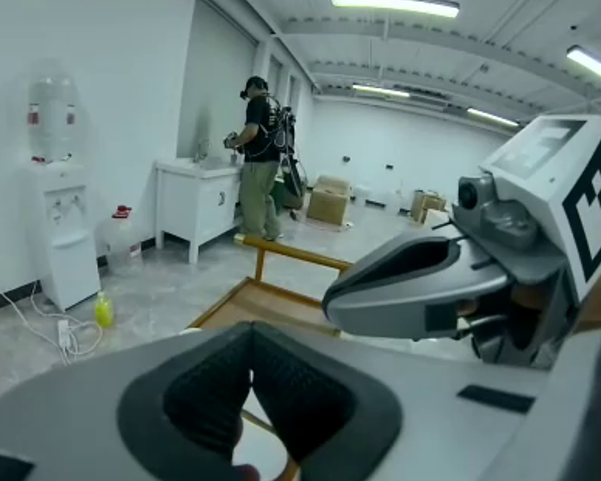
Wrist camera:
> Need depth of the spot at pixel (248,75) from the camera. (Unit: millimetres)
Somewhere near 2629 millimetres.
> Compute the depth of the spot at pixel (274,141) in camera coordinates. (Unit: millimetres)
Around 2012 millimetres.
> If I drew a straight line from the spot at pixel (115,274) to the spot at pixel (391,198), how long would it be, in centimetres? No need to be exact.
roughly 542 centimetres
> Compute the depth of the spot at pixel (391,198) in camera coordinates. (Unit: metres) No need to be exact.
Somewhere near 5.38 metres.
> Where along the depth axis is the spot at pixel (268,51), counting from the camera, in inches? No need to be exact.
Roughly 106 inches.
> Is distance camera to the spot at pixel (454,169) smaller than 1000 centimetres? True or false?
True.
